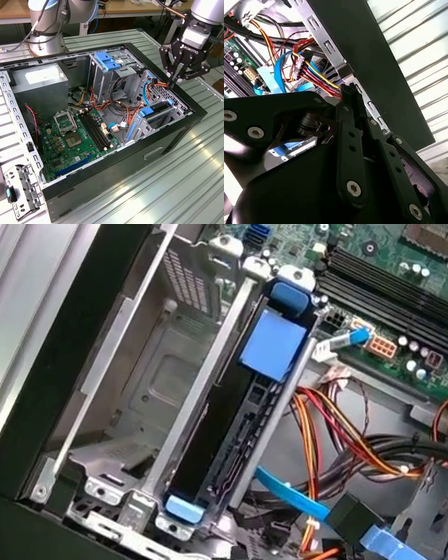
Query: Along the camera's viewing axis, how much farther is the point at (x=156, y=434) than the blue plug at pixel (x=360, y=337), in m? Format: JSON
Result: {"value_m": 0.06}
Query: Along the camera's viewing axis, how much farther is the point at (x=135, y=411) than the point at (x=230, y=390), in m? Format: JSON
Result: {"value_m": 0.15}
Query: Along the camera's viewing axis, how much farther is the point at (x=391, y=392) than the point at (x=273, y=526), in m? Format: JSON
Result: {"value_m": 0.07}
